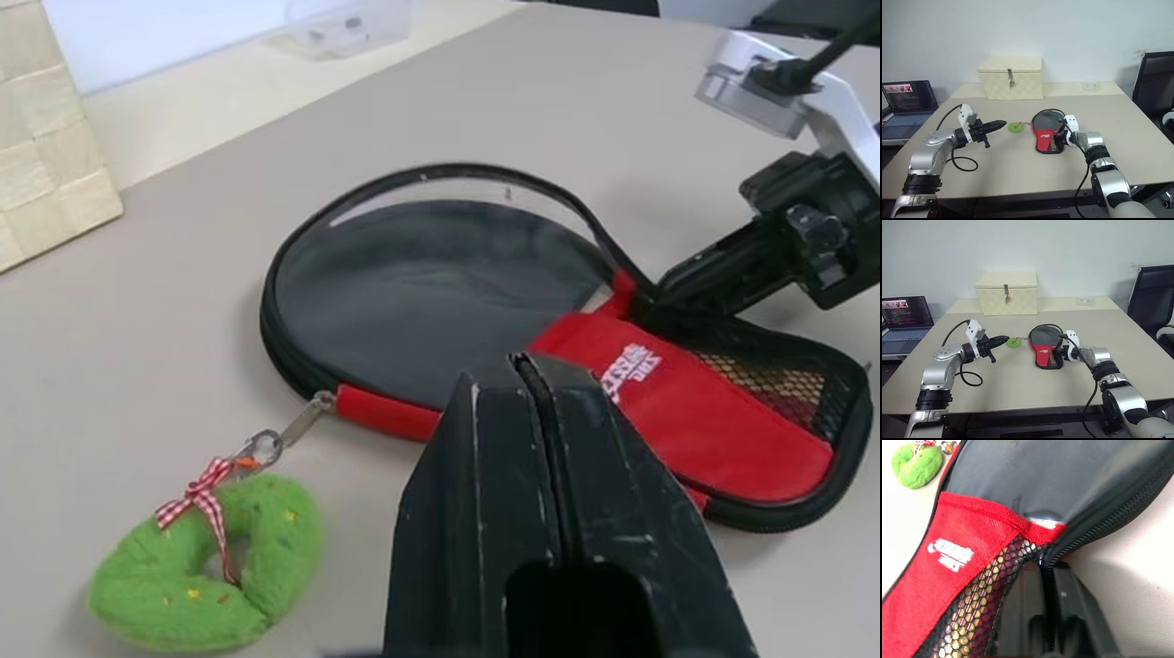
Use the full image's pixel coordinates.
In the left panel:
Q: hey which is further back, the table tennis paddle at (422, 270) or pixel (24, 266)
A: Pixel (24, 266)
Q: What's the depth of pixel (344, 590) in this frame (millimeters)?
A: 227 mm
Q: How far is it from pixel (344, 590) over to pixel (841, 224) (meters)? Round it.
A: 0.22 m
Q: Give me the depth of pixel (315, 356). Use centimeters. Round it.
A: 30 cm
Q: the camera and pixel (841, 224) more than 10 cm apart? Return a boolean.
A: True
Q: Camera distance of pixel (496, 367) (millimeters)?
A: 84 mm
